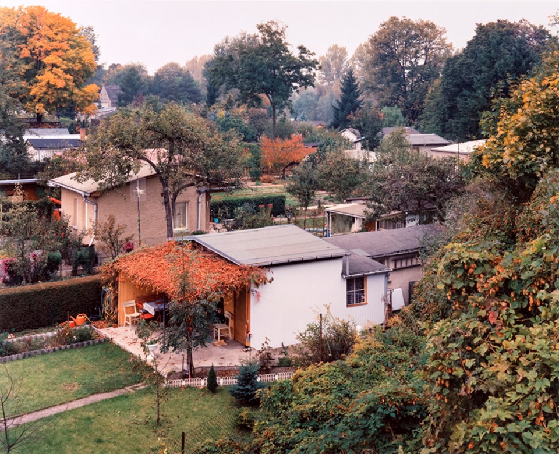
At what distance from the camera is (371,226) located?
28.3 metres

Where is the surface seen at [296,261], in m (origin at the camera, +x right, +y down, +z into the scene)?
(0.47, 0.95, 16.97)

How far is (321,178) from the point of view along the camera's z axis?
33.5 m

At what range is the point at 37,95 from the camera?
152ft

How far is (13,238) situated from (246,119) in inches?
2023

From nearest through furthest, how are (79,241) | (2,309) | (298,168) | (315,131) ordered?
1. (2,309)
2. (79,241)
3. (298,168)
4. (315,131)

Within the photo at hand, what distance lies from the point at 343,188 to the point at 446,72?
30.2 meters

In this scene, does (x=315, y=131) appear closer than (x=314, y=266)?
No

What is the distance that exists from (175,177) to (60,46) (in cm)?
2770

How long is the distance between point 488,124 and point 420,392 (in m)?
5.76

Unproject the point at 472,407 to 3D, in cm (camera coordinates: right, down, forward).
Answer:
(196, 183, 630)

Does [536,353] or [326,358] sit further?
[326,358]

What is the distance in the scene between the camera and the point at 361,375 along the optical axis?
40.6 feet

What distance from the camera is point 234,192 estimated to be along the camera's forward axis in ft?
137

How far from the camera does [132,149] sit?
24.1 m

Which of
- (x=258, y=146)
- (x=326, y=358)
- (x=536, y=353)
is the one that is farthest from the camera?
(x=258, y=146)

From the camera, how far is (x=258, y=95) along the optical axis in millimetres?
69000

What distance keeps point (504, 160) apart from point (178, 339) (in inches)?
335

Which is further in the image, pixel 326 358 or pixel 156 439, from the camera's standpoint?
pixel 326 358

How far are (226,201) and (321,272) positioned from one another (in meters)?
17.5

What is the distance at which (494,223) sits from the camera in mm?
9250

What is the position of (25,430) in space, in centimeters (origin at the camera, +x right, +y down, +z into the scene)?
(-452, 363, 1106)

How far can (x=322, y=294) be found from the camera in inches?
689
